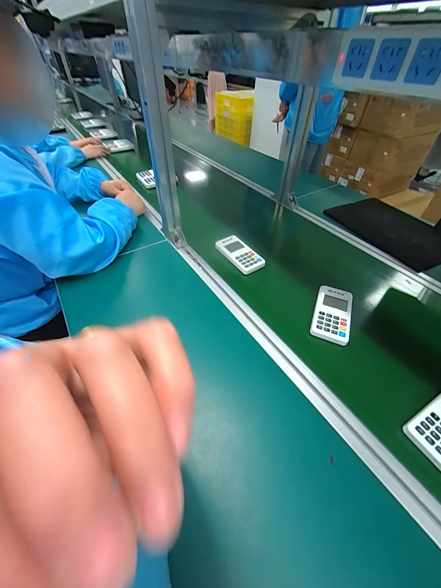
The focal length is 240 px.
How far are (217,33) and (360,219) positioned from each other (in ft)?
2.305

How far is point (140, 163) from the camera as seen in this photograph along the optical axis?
137.9 centimetres

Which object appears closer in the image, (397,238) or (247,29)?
(247,29)

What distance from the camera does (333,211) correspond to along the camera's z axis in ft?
2.758

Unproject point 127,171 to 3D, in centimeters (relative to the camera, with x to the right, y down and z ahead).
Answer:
(-53.9, -71.4, 137.8)

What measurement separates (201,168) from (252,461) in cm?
124.2

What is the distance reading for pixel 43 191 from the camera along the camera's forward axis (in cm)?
47.7

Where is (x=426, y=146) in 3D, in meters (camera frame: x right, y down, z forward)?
(1.591, -1.143, 1.831)

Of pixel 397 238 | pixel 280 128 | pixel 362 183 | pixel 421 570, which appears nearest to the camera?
pixel 421 570

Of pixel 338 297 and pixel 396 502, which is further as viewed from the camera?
pixel 338 297

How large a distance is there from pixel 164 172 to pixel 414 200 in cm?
231.8

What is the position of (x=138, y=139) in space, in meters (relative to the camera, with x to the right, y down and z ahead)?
(-0.717, -1.359, 2.085)

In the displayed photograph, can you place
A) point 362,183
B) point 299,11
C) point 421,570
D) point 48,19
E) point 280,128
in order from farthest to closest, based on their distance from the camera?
point 362,183 > point 280,128 > point 299,11 > point 48,19 > point 421,570

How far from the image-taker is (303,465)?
329mm

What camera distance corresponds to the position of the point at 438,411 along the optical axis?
1.205 ft

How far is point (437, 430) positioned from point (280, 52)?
671 mm

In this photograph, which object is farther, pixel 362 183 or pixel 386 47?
pixel 362 183

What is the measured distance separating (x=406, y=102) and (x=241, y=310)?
1.943 meters

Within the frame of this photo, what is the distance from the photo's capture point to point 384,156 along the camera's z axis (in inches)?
67.31

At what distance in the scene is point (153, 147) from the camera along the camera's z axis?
0.526 meters

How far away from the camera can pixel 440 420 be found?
35.8 cm

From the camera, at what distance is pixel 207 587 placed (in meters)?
0.262

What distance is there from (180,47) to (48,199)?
579mm
